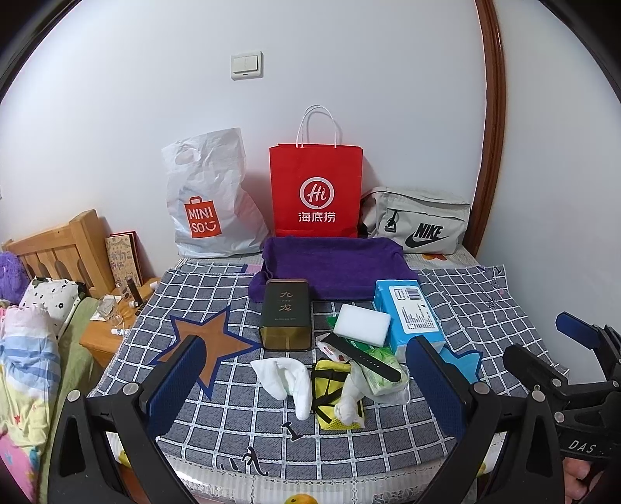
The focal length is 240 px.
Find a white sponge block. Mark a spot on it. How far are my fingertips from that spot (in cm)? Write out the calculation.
Where the fingertips would meet: pixel (306, 332), depth ≈ 13.1 cm
White sponge block: pixel (359, 324), depth ≈ 35.4 cm
Forward = object depth - fingertip depth = 35.4 - 13.1 = 22.3 cm
Right of the fingertips ≈ 8.0 cm
Down from the fingertips ≈ 4.9 cm
Distance = sqrt(forward^2 + right^2 + down^2) = sqrt(22.3^2 + 8.0^2 + 4.9^2) = 24.2 cm
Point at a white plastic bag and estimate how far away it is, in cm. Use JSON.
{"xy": [216, 217], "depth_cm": 51.9}
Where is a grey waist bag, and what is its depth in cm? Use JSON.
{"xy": [425, 221], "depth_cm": 60.2}
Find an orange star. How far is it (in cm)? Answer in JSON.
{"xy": [223, 345], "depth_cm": 38.2}
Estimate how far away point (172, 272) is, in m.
0.54
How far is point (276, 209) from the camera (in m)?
0.61
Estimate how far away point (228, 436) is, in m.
0.25
